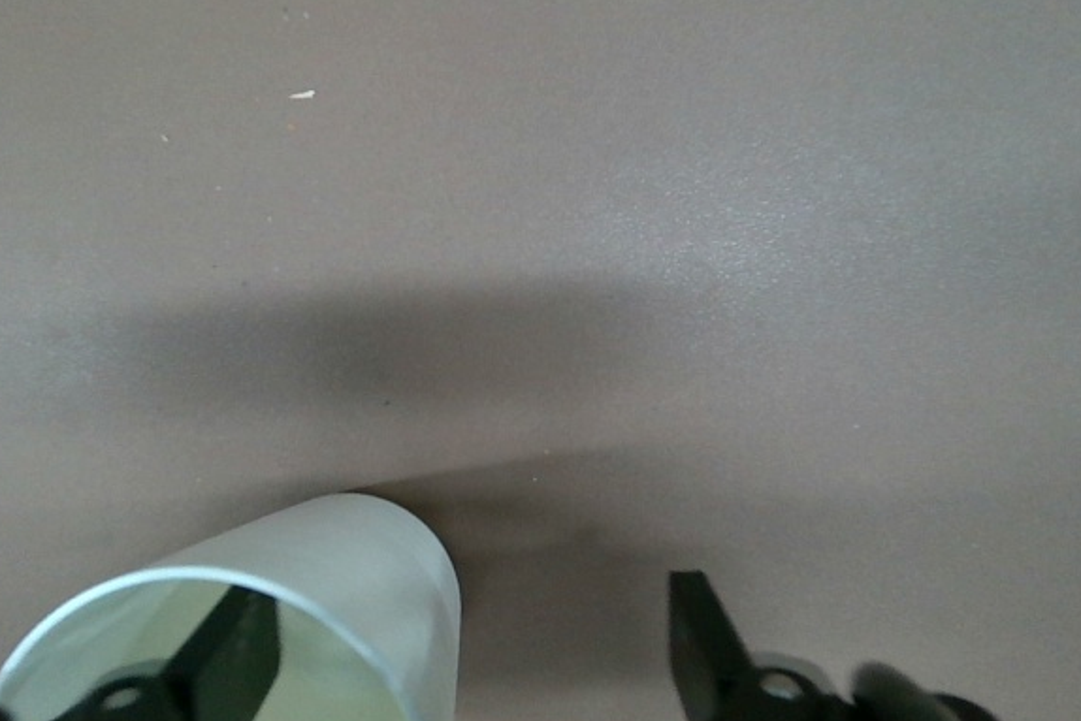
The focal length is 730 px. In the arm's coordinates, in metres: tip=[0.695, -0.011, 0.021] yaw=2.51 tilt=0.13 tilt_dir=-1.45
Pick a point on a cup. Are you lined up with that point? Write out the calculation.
Cup: pixel (353, 573)
Spot straight below the gripper: (470, 588)
Gap right in the picture ~ -0.015 m
Gap up in the picture ~ 0.017 m
Picture right, in the arm's axes = (cos(yaw), sin(yaw)) = (cos(2.51), sin(2.51)) = (-0.807, 0.590)
Picture up, in the arm's axes = (-sin(yaw), cos(yaw)) = (-0.590, -0.807)
Move = gap right * picture right + gap up * picture up = -0.015 * (-0.807, 0.590) + 0.017 * (-0.590, -0.807) = (0.002, -0.023) m
Target = tip + move = (0.695, -0.011) + (0.002, -0.023) = (0.697, -0.034) m
Length of the move = sqrt(0.002**2 + (-0.023)**2) = 0.023 m
Lined up (within 0.02 m)? 0.023 >= 0.02, so no
